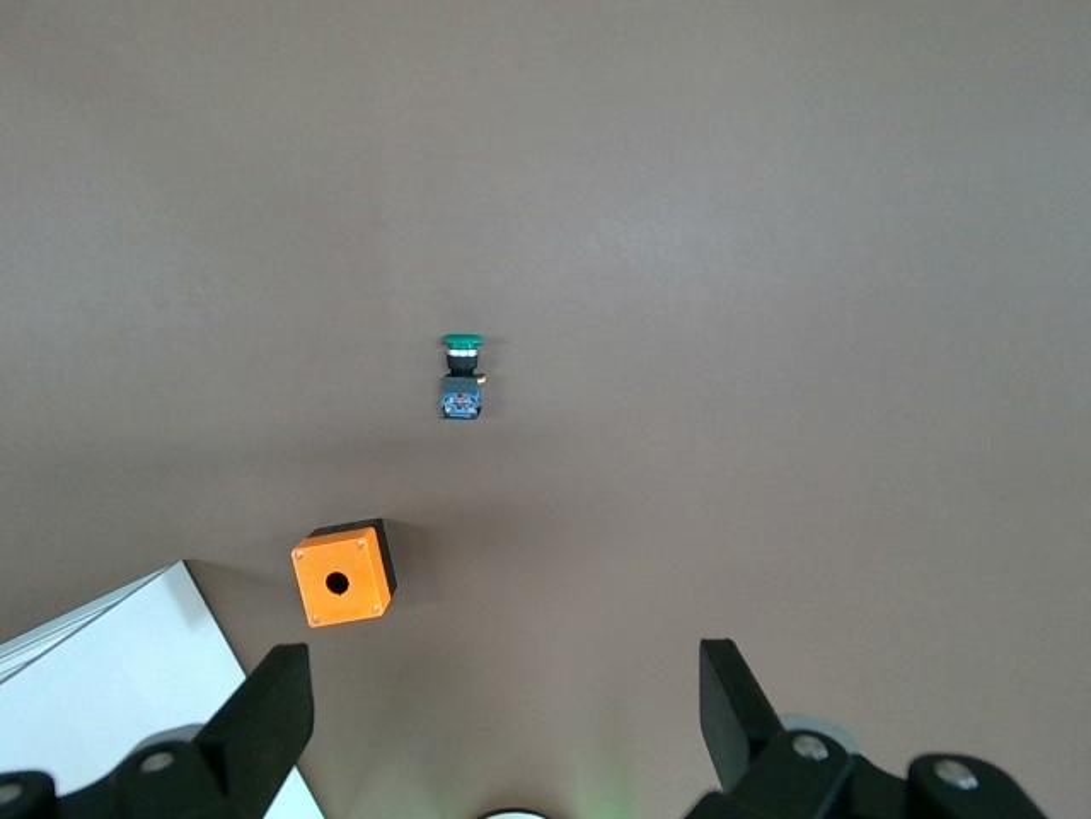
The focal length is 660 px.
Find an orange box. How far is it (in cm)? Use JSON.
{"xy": [343, 563], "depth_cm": 61.2}
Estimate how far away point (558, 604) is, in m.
0.683
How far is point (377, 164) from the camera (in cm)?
61.8
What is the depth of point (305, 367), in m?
0.647
